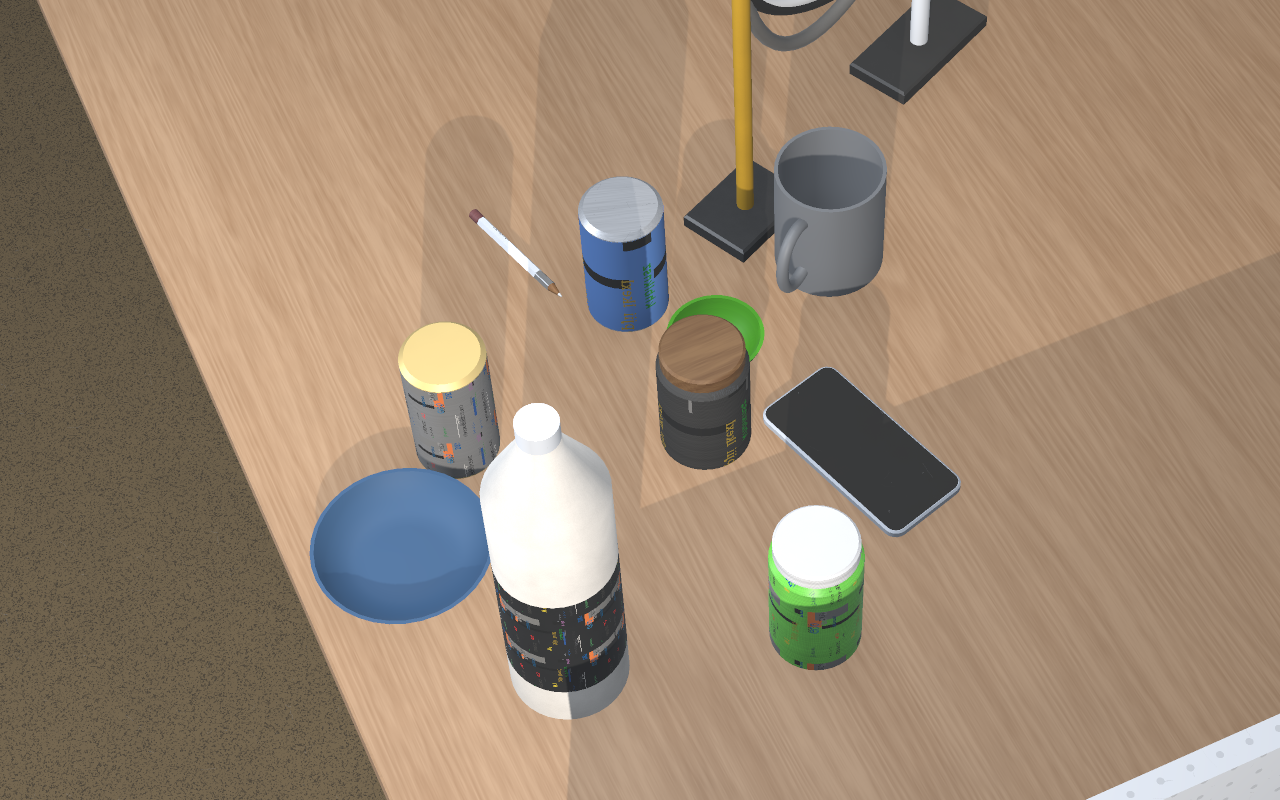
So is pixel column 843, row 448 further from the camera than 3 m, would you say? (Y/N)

N

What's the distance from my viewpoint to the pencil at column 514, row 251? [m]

2.13

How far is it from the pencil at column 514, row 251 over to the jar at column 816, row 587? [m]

0.47

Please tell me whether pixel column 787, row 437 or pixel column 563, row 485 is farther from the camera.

pixel column 787, row 437

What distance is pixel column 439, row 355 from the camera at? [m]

1.93

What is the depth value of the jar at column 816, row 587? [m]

1.81

